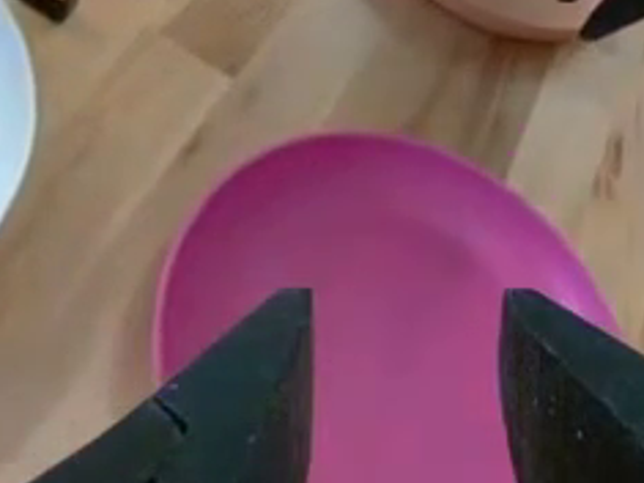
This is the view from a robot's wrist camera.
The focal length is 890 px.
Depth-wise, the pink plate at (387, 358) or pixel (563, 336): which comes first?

Pixel (563, 336), by the look of it.

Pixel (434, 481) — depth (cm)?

Around 34 centimeters.

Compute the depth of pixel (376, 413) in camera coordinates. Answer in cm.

34 centimeters.

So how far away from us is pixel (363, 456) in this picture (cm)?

I'd say 33 centimeters.

